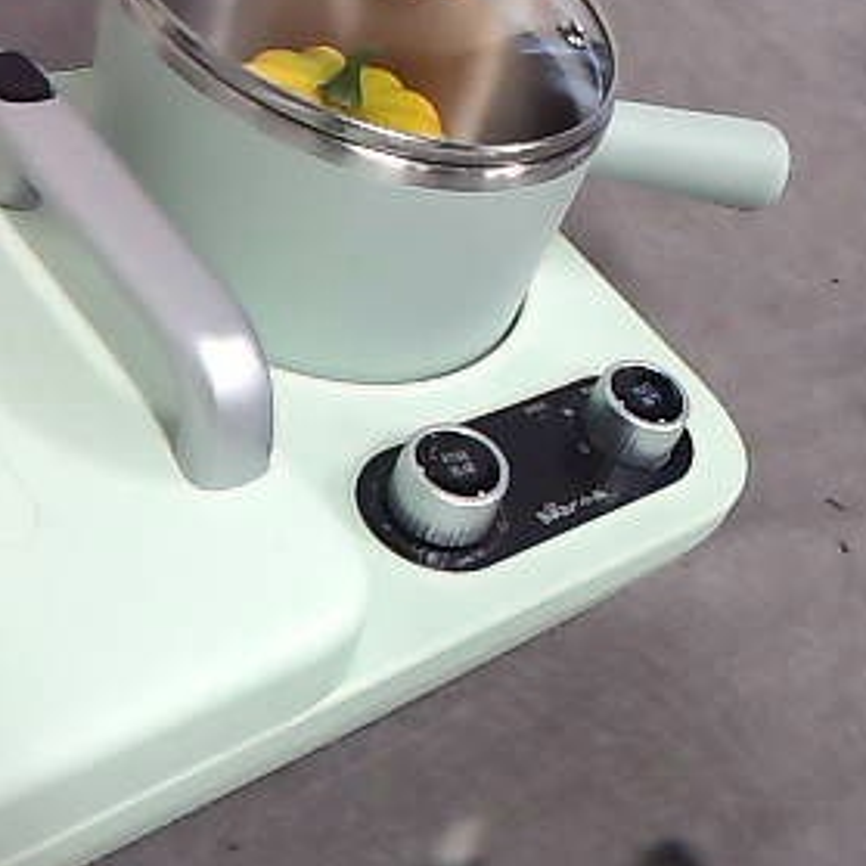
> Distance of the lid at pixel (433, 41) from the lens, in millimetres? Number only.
418
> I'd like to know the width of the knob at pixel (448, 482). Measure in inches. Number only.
1.2
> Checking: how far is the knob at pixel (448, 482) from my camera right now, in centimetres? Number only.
41.1
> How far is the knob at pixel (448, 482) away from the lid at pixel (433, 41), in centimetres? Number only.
13.1
